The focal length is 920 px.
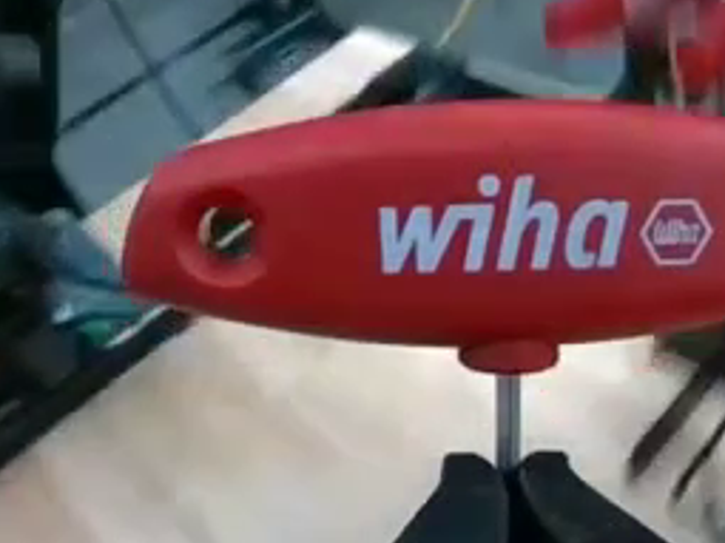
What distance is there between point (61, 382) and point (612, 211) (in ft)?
1.868

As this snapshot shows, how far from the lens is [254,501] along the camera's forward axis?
0.510m

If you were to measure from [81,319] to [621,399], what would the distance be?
14.23 inches

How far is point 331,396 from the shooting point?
1.809ft

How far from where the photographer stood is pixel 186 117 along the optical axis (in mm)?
2568

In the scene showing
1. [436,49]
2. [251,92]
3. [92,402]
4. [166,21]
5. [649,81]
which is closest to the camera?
[649,81]

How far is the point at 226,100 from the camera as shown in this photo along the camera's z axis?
100.25 inches

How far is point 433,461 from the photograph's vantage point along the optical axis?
0.492 meters

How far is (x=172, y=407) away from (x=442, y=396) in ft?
0.587

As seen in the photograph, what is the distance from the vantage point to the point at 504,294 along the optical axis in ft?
0.294

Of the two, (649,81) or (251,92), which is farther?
(251,92)

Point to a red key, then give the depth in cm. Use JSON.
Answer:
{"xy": [507, 228], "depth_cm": 8.8}

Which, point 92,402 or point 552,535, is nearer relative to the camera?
point 552,535

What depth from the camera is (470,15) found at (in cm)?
247.1

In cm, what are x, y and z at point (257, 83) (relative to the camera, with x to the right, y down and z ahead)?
(-28.0, -50.5, 255.1)

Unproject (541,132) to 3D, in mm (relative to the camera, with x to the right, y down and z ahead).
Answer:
(17, -13, 87)

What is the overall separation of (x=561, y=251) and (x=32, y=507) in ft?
1.775

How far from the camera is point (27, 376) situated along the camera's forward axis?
0.587 m
